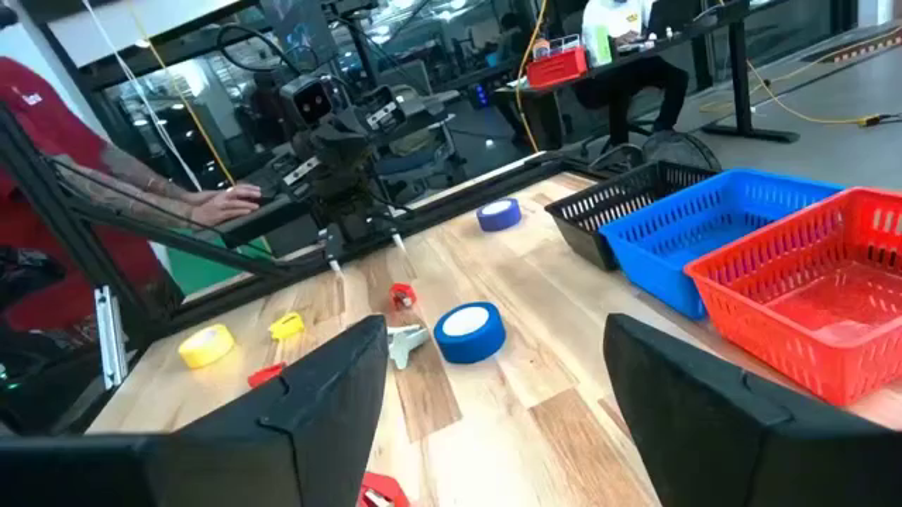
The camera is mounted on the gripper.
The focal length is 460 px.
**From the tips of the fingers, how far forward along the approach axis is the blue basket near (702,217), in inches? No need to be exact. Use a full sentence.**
The forward distance from the fingertips along the tool axis to the blue basket near (702,217) is 12 in.

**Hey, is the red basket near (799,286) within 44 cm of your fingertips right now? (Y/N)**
Y.

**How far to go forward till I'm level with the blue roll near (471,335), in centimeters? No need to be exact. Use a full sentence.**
Moving straight along its axis, the tool tip reaches the level of the blue roll near (471,335) after 25 cm.

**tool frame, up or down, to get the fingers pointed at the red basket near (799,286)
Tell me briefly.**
Shift down.

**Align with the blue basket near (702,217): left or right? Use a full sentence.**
Relative to my fingers, the blue basket near (702,217) is on my right.

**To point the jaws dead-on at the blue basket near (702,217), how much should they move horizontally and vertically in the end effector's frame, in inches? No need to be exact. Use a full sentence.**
Move the gripper 8 in to the right and 2 in down.

